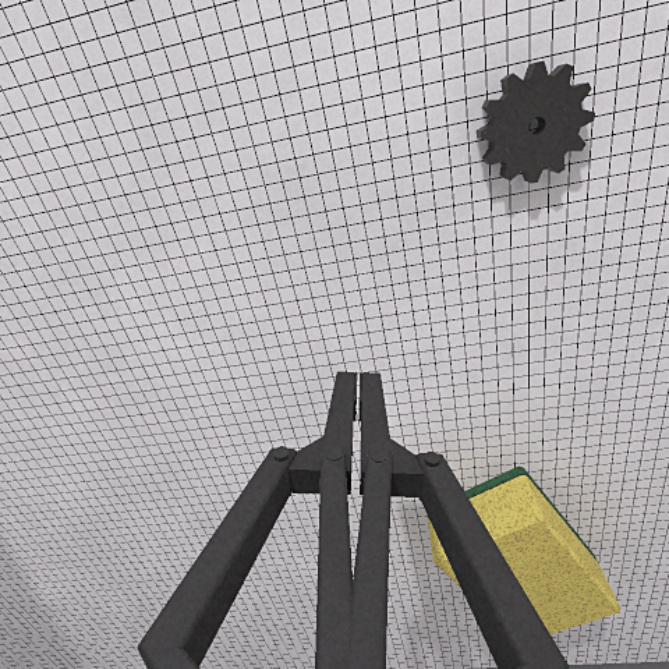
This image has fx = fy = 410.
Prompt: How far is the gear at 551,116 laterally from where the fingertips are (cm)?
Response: For the gear at 551,116: 7.1 centimetres right.

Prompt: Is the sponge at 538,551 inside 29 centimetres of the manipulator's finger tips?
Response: Yes.

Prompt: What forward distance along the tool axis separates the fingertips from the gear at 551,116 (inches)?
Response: About 2.0 inches, forward only.

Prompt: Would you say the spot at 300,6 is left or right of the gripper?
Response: Pretty sure it's left.

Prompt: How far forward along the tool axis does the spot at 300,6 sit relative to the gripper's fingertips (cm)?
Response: 6.0 centimetres ahead.

